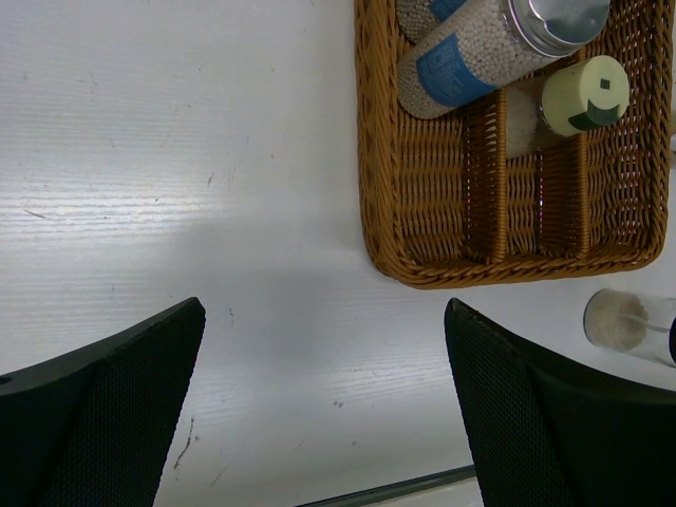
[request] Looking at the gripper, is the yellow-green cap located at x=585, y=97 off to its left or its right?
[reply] right
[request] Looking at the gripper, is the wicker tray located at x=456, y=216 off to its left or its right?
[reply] right
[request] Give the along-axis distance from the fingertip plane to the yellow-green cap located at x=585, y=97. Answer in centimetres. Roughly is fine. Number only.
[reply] 18
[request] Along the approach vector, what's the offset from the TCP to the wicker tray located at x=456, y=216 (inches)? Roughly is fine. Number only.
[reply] 7
